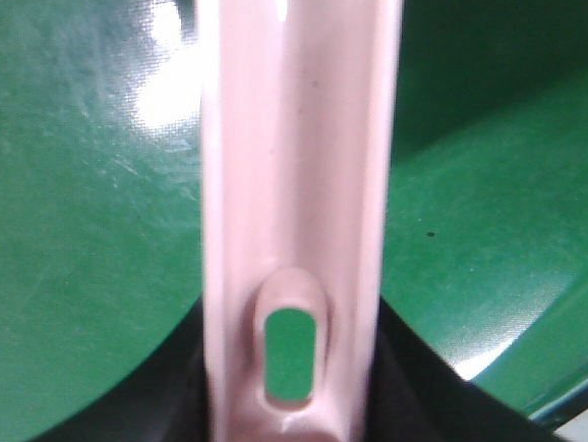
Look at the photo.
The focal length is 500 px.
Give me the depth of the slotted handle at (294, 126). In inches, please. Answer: 4.3 in.
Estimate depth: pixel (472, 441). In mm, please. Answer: 65 mm.
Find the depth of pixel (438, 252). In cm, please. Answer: 19.1 cm.
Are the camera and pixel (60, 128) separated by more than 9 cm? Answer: Yep.
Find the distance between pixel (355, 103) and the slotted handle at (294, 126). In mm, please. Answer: 15 mm.
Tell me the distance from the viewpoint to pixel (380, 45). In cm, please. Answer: 9.7 cm.
